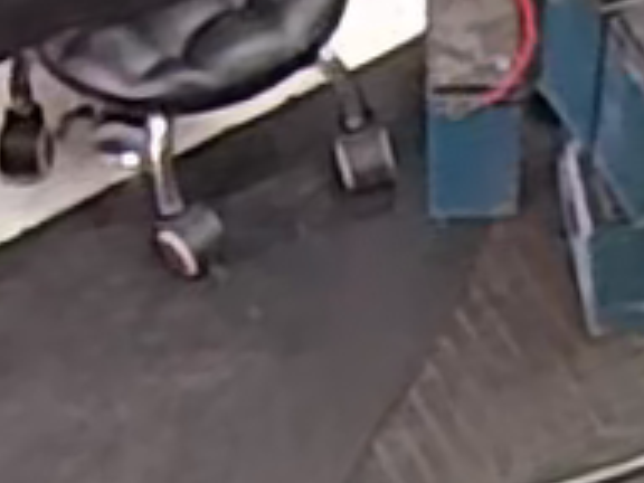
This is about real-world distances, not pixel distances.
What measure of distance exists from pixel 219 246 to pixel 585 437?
0.339m

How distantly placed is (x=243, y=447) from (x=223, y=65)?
11.73 inches

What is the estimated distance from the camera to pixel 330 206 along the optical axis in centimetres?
171.2

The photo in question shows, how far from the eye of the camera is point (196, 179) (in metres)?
1.733

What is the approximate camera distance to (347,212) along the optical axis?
170.9 centimetres

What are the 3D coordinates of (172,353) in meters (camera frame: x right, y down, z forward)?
(-0.121, 0.091, 1.660)

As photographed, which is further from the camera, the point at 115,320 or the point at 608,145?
the point at 115,320

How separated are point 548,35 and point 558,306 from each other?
0.217 metres

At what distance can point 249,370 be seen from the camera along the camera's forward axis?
1644 mm

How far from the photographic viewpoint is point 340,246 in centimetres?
169.6

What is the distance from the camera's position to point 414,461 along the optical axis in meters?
1.568

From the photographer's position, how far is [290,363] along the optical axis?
5.404ft

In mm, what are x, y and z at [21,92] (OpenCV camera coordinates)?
(-254, -126, 1734)

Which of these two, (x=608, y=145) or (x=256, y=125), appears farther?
(x=256, y=125)

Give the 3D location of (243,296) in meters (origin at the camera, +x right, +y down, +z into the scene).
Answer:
(-0.065, 0.045, 1.683)

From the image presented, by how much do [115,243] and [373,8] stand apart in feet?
1.128

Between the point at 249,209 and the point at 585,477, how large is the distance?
0.363 meters

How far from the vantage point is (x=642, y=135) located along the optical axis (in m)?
1.460

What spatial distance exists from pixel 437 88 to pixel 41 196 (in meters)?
0.385

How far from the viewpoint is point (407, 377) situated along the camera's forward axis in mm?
1618
